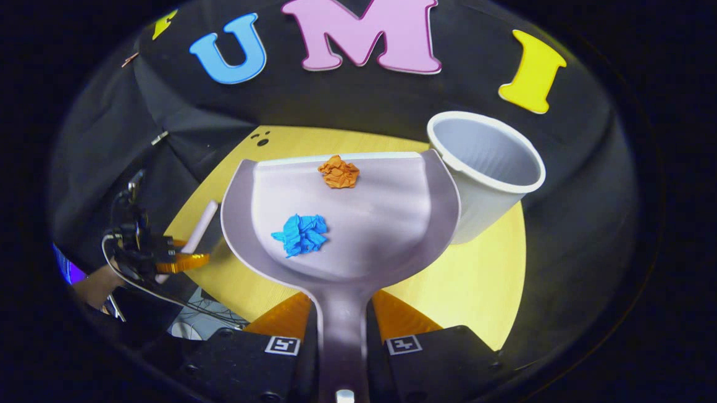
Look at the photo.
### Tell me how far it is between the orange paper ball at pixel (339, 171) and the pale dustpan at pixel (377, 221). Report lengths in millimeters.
About 61 millimeters

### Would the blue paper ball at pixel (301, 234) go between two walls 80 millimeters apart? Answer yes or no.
Yes

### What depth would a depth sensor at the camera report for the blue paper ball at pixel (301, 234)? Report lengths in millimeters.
About 161 millimeters

